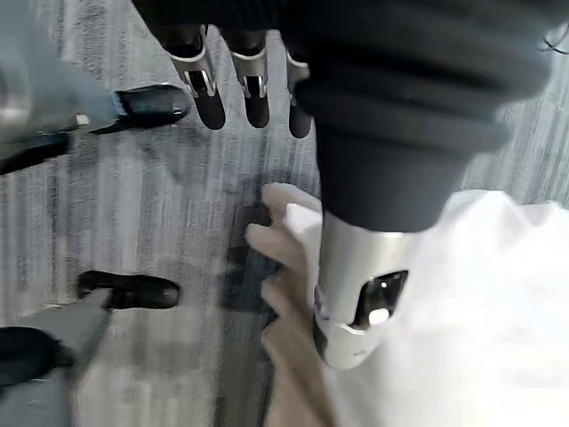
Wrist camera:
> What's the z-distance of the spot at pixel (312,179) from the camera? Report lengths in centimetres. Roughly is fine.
approx. 69cm
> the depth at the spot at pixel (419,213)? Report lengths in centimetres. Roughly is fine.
approx. 7cm
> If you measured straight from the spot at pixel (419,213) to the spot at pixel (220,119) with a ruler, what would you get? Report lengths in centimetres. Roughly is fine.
approx. 15cm
